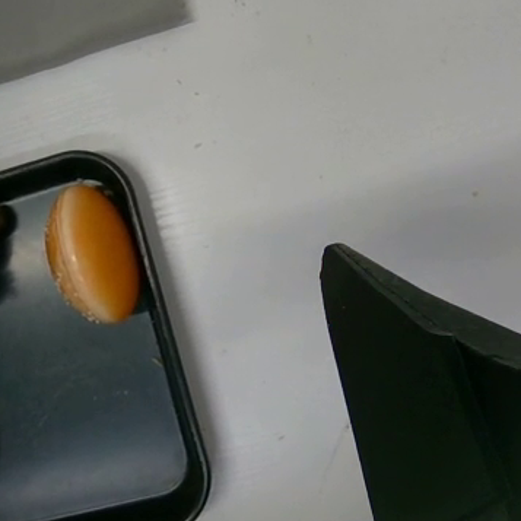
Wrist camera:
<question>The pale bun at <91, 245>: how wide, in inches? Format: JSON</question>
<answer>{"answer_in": 2.0}</answer>
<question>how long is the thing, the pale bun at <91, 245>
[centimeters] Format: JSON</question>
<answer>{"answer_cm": 8.3}</answer>
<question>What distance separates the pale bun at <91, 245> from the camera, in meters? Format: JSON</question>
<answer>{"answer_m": 0.326}</answer>
